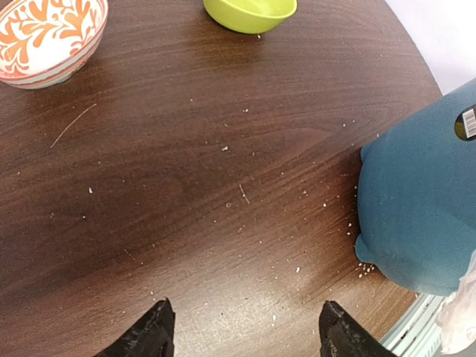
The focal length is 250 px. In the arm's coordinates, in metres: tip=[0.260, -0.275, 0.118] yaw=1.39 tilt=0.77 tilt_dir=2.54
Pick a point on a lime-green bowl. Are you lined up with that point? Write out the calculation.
Lime-green bowl: pixel (245, 16)
Spot straight below the gripper: (198, 283)
Error right in the image ≈ 0.019 m
Error up in the image ≈ 0.245 m
Image right, in the arm's axes = (cos(yaw), sin(yaw)) = (cos(1.39), sin(1.39)) = (0.180, 0.984)
Image up, in the arm's axes = (-sin(yaw), cos(yaw)) = (-0.984, 0.180)
Move = error right × image right + error up × image up = 0.019 × (0.180, 0.984) + 0.245 × (-0.984, 0.180) = (-0.238, 0.063) m
Target = tip + move = (0.260, -0.275) + (-0.238, 0.063) = (0.022, -0.212) m
Length of the move = √((-0.238)² + 0.063²) = 0.246 m
Lined up (within 0.02 m)? 0.246 ≥ 0.02, so no
